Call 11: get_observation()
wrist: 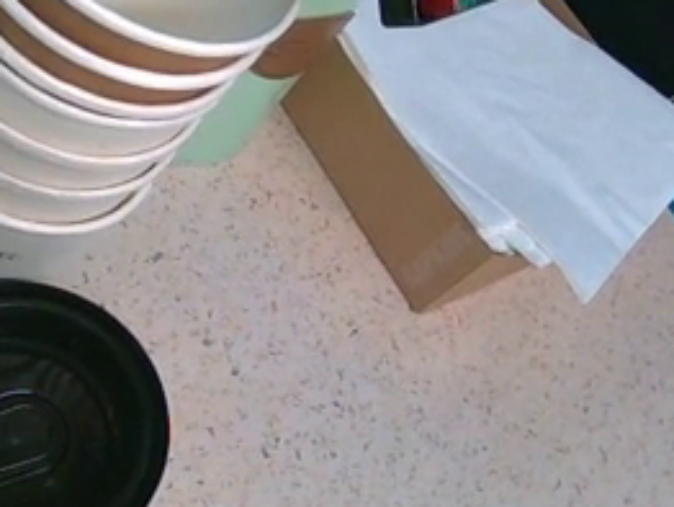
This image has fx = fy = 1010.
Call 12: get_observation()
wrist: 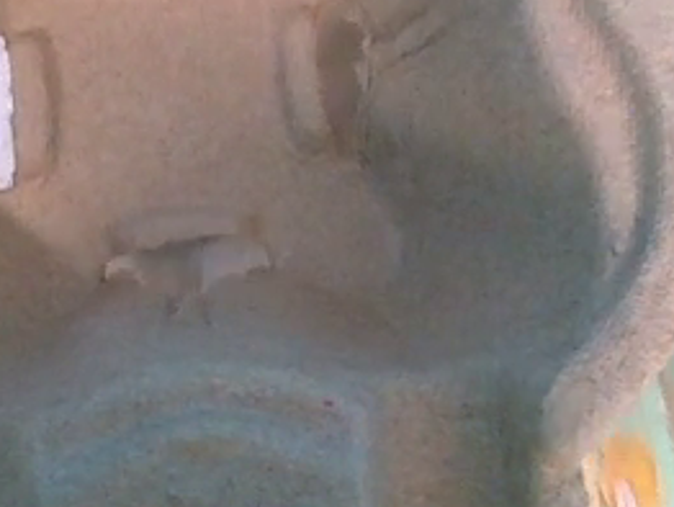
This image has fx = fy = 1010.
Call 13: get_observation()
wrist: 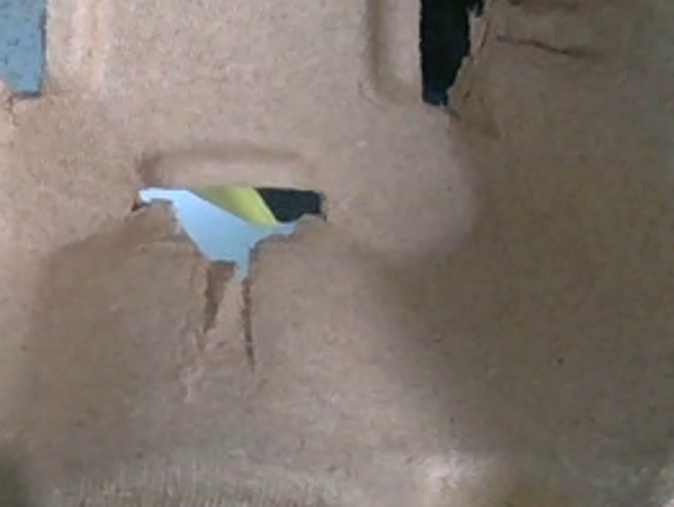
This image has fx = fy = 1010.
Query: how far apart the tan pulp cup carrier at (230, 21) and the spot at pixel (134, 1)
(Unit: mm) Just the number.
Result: 11
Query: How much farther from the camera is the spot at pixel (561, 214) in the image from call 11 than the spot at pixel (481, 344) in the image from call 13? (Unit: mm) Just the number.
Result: 421
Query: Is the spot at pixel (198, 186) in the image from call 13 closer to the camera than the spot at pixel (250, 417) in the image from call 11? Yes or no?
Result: Yes.
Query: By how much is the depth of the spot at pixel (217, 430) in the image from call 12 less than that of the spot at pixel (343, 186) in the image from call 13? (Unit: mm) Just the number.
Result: 24
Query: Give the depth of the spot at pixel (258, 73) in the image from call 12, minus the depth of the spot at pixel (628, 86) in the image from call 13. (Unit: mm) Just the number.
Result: 57
